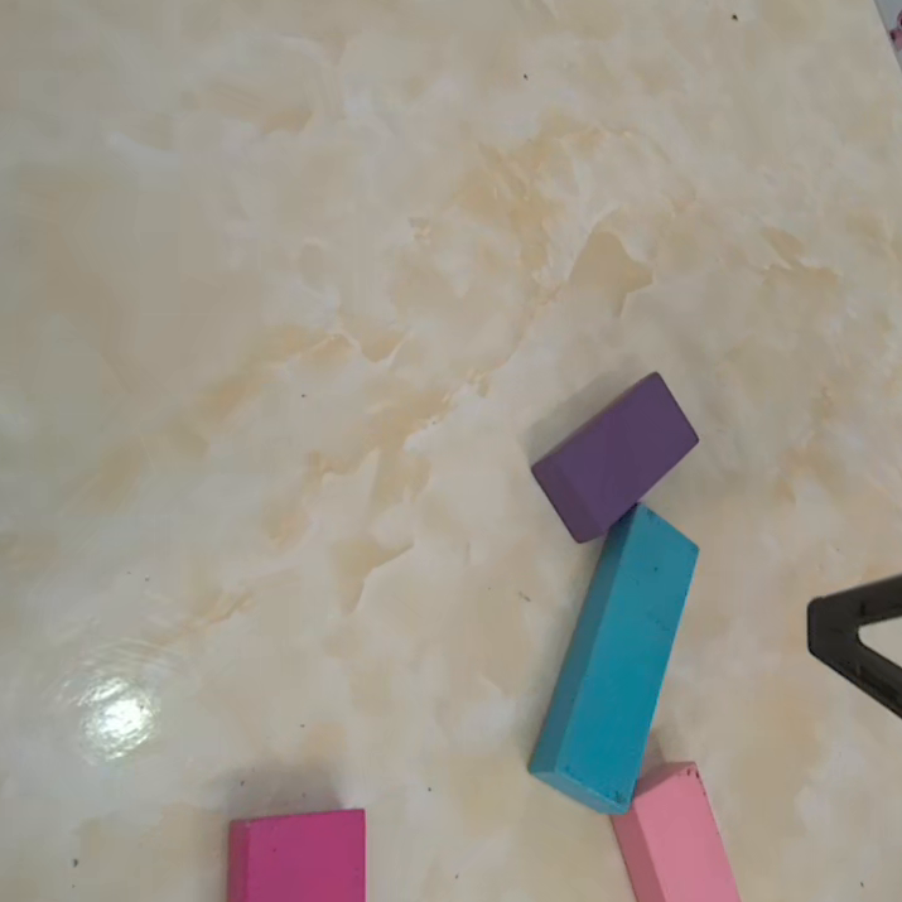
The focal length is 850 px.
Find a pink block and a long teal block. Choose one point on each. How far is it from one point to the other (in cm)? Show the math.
Pink block: pixel (673, 847), depth ≈ 25.8 cm
Long teal block: pixel (597, 731), depth ≈ 25.2 cm
Offset across the image ≈ 4.2 cm
Depth offset = 25.8 - 25.2 = 0.6 cm
Total distance = √(offset across the image² + depth offset²) = √(4.2² + 0.6²) = 4.2 cm
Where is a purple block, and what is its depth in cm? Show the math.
Position in the image: (638, 437)
Opposite edges: (587, 421), (646, 493)
Apparent span = √((646 - 587)² + (493 - 421)²) = 93 px
True span ≈ 3.0 cm
Distance = focal length · true span / apparent span = 850 · 3.0 / 93 = 27.4 cm
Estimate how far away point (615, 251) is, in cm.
32.7
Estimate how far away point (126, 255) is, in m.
0.221
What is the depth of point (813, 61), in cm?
44.5
